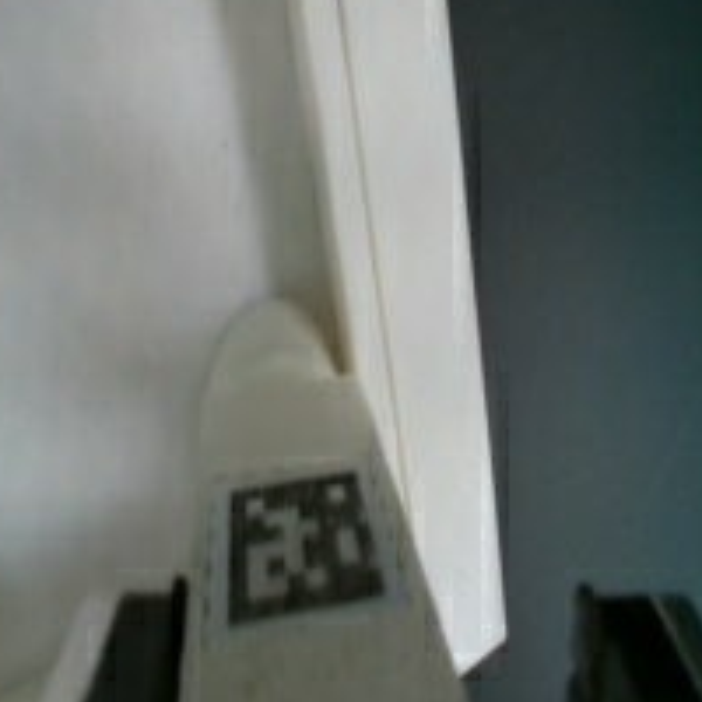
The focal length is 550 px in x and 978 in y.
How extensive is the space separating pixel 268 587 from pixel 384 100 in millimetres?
60

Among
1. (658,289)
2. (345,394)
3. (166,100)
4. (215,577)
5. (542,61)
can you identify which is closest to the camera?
(215,577)

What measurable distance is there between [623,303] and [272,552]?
0.426ft

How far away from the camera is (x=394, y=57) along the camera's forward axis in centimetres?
10.7

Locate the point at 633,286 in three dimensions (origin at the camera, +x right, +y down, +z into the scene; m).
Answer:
(0.084, -0.011, 0.165)

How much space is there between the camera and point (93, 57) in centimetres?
11.9

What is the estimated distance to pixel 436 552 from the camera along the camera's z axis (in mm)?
130

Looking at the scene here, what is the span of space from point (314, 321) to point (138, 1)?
0.184ft

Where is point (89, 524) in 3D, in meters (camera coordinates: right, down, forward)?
(-0.064, 0.024, 0.136)

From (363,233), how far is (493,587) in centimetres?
6.1

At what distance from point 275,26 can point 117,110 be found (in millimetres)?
36

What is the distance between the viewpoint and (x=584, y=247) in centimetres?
15.9

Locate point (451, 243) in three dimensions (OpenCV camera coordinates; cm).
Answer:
(2.1, -1.3, 11.6)

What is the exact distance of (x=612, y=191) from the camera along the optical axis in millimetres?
158

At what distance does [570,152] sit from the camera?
15.3 cm

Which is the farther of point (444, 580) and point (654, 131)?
point (654, 131)

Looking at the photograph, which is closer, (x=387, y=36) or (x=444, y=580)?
(x=387, y=36)

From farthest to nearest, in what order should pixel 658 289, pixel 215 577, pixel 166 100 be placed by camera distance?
pixel 658 289, pixel 166 100, pixel 215 577

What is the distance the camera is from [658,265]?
16.6 centimetres

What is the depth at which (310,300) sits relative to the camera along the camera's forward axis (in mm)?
138

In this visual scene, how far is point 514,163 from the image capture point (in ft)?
0.490

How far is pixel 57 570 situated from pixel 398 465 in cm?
8.5

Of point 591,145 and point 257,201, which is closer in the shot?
point 257,201
